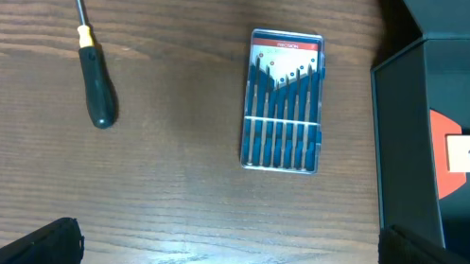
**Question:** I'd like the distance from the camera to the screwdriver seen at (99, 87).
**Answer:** around 0.274 metres

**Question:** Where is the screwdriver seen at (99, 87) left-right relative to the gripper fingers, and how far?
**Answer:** 0.119 metres left

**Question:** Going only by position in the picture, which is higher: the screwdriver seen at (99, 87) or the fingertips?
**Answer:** the screwdriver seen at (99, 87)

